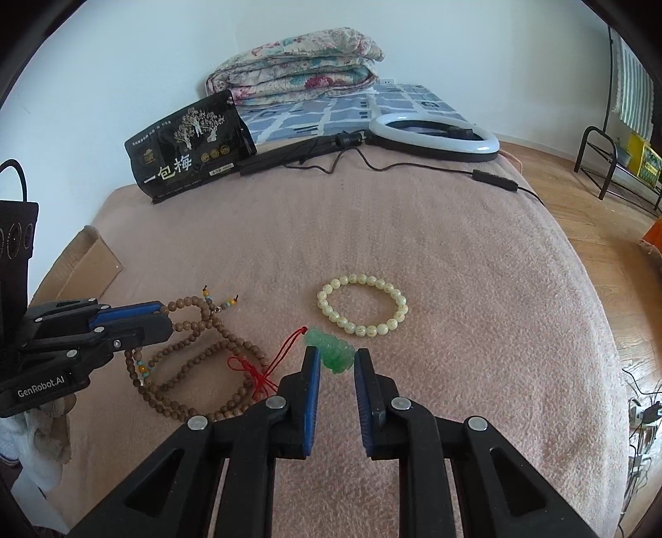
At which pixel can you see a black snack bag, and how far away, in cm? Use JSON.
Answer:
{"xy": [190, 149], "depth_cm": 35.0}

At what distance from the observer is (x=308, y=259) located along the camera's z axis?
230 mm

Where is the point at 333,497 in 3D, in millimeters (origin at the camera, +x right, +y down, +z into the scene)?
(0, 123, 112)

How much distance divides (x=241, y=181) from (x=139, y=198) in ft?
1.07

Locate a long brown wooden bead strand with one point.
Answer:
(195,364)

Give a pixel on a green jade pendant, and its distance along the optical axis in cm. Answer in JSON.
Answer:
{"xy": [331, 352], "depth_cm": 13.6}

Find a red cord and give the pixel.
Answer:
[261, 380]

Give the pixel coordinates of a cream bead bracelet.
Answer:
(363,305)

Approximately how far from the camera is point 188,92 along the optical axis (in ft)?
2.35

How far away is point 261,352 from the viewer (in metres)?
0.18

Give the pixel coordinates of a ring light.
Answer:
[435,137]

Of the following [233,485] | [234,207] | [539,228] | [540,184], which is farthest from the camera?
[540,184]

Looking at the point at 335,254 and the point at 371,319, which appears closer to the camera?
the point at 371,319

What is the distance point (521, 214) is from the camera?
237mm

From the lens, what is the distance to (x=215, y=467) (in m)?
0.06

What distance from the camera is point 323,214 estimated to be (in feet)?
0.89

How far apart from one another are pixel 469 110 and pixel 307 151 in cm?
142.8

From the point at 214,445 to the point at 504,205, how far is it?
34.6 centimetres

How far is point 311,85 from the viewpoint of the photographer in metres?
0.79

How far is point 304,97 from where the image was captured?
83.8cm

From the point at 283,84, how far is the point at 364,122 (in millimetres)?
572

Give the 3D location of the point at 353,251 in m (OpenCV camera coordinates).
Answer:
(0.019, -0.033, 0.229)

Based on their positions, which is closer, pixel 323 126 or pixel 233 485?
pixel 233 485
